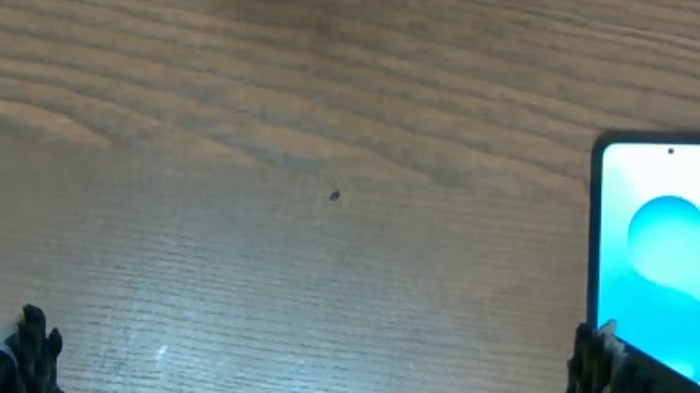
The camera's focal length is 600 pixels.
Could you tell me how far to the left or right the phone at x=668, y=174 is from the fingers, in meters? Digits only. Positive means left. -0.178
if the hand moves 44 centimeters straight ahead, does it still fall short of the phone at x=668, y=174 nope
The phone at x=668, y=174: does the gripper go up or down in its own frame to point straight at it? down
